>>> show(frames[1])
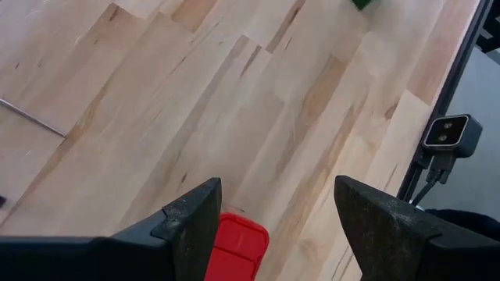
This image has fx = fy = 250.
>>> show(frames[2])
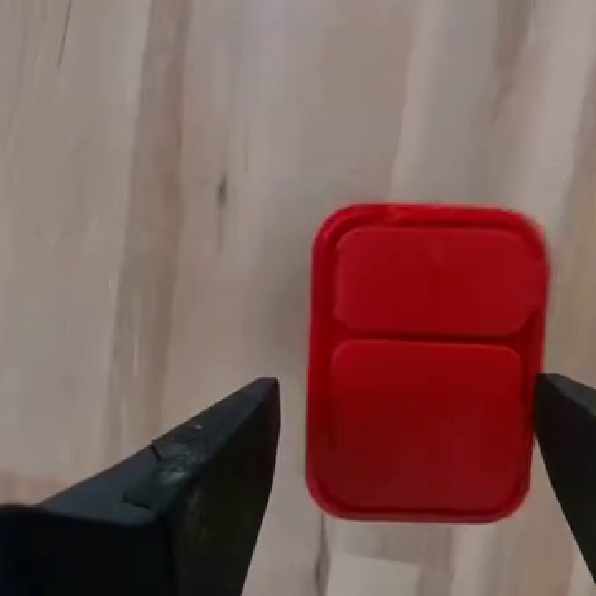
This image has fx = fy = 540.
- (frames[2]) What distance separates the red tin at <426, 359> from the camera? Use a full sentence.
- Relative to the camera, the red tin at <426, 359> sits at a depth of 105 mm.
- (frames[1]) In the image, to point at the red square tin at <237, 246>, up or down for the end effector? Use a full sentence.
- From the wrist cam's viewpoint, getting the tool on the red square tin at <237, 246> means going down.
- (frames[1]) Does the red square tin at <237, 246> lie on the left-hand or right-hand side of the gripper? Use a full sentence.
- To center on the red square tin at <237, 246>, the arm must translate left.
